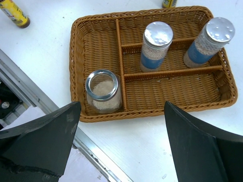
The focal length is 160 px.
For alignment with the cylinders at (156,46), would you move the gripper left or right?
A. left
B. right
B.
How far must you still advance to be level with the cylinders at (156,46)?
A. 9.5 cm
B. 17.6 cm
B.
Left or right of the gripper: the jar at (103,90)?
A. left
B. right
A.
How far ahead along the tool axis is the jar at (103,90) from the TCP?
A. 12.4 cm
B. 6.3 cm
A.
